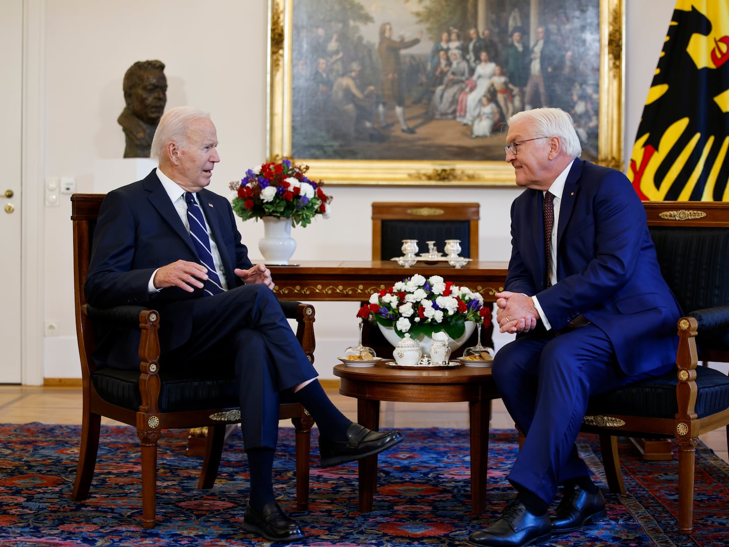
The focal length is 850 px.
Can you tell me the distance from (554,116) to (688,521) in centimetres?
137

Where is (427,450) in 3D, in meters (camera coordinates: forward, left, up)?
(3.84, -0.28, -0.80)

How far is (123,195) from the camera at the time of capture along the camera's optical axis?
2888 millimetres

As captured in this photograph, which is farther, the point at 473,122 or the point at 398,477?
the point at 473,122

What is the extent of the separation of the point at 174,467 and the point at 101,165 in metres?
2.46

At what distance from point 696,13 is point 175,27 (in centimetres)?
330

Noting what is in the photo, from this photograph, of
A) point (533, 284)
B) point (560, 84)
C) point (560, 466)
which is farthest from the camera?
point (560, 84)

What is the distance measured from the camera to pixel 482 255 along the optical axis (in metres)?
5.70

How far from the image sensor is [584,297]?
2.68m

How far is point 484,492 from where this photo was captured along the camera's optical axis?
2.76m

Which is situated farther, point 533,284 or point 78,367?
point 78,367

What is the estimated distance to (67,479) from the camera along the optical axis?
326 centimetres

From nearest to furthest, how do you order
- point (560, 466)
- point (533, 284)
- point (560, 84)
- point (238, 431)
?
point (560, 466), point (533, 284), point (238, 431), point (560, 84)

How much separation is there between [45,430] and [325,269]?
1669mm

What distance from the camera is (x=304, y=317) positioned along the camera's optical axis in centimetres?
298

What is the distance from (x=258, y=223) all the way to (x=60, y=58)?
171 cm

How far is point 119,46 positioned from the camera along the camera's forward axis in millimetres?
5707

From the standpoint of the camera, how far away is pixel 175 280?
8.63 feet

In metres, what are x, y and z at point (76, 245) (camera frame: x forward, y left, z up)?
(3.04, 1.02, 0.10)

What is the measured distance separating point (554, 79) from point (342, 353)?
228 cm

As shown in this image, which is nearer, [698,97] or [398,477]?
[398,477]

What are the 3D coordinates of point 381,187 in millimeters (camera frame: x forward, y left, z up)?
(5698, -113, 571)

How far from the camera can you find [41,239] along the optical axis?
18.8 ft
